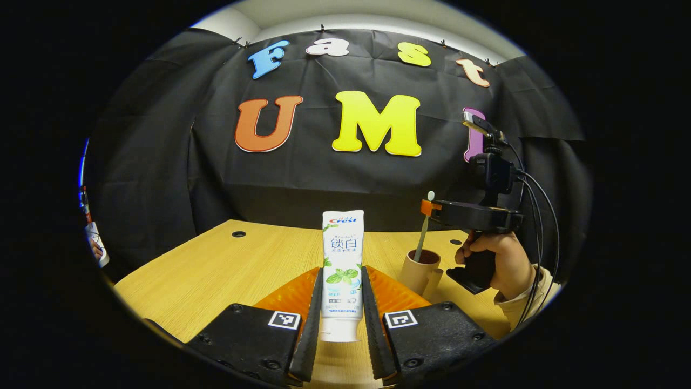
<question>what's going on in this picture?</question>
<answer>a gripper is holding a white tube over a wooden desk while a hand on the right works another gripper by a cup, with colorful letters on a black cloth behind.</answer>
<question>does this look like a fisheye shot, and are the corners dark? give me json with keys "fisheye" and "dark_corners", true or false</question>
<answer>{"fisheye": true, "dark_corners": true}</answer>
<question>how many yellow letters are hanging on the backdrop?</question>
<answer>there are two yellow letters.</answer>
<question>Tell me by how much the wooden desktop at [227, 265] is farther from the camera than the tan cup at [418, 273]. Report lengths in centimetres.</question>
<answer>5.3 cm</answer>
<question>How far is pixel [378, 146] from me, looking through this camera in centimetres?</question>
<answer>59.9 cm</answer>
